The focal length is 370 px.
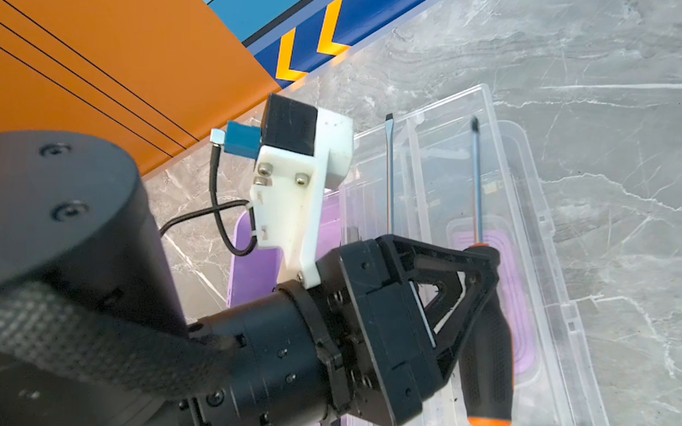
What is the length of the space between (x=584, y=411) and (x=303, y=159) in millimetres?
275

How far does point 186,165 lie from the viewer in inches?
27.14

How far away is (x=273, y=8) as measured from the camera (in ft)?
1.817

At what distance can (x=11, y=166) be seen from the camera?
89 millimetres

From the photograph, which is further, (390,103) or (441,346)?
(390,103)

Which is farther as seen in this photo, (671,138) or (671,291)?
(671,138)

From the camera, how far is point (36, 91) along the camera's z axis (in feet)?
2.050

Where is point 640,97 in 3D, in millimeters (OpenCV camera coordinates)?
(274, -98, 328)

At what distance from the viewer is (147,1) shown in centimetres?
53.3

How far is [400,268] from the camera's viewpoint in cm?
15.3

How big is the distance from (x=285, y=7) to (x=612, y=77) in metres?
0.423

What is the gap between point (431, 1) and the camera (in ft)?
1.710

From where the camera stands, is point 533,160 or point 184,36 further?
point 184,36

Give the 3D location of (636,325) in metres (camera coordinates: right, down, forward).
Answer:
(0.228, 0.081, 0.264)

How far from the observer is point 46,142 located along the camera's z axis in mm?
98

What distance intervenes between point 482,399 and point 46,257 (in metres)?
0.193

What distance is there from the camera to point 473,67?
17.34 inches

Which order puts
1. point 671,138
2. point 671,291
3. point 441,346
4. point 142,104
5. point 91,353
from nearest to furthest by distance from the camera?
1. point 91,353
2. point 441,346
3. point 671,291
4. point 671,138
5. point 142,104

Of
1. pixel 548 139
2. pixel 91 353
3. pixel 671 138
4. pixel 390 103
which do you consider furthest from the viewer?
pixel 390 103

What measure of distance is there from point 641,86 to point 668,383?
0.245 m

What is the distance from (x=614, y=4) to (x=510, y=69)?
110mm

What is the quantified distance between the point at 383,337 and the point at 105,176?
0.101 m

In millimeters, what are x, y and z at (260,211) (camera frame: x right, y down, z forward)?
(-39, 0, 187)
